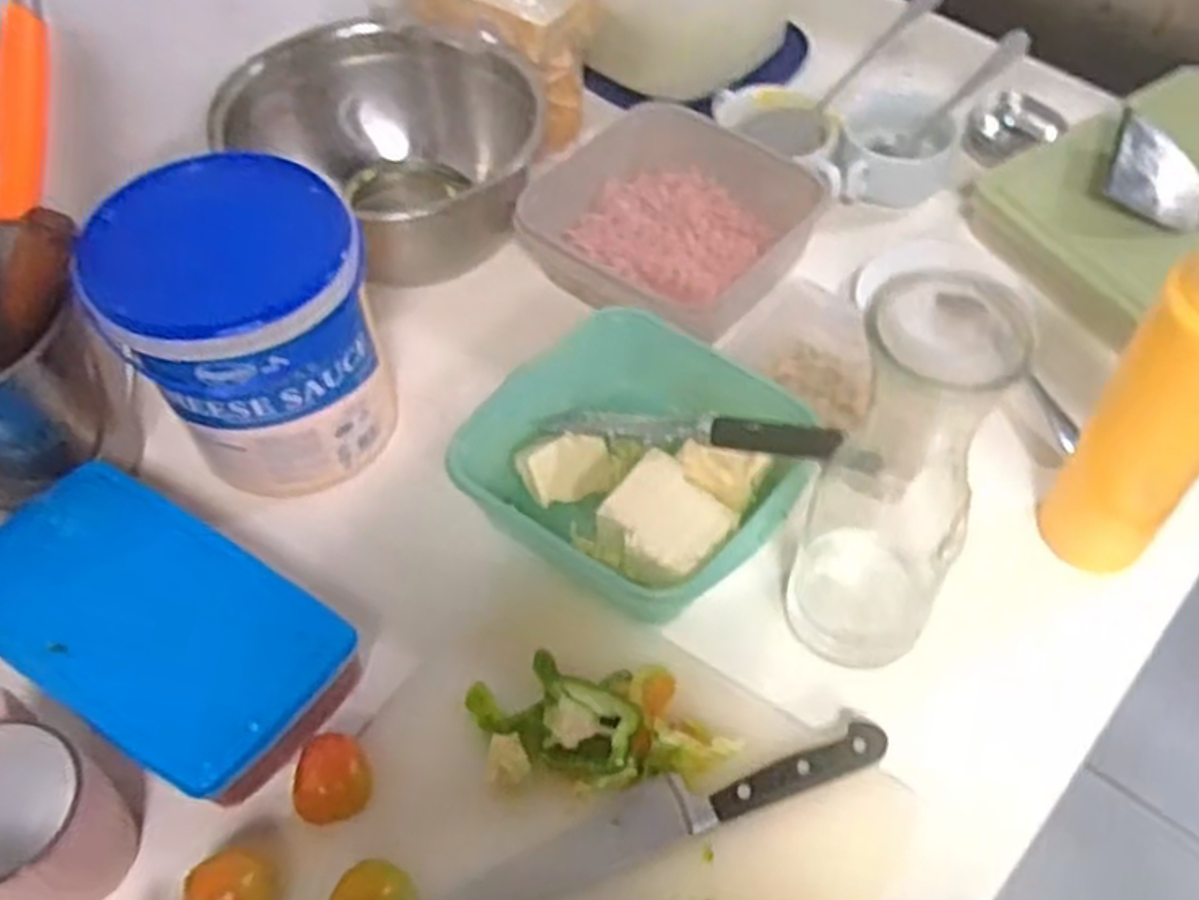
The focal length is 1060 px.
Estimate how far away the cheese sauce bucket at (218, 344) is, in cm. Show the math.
Endpoints: (243, 152), (245, 494)
Physical size ≈ 22.3 cm
Apparent size = √((245 − 243)² + (494 − 152)²) = 342 px
Depth = focal length × physical size ÷ apparent size = 1060 × 22.3 ÷ 342 = 69.1 cm
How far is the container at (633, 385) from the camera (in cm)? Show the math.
Endpoints: (511, 372), (764, 545)
Physical size ≈ 20.8 cm
Apparent size = √((764 − 511)² + (545 − 372)²) = 306 px
Depth = focal length × physical size ÷ apparent size = 1060 × 20.8 ÷ 306 = 72.1 cm
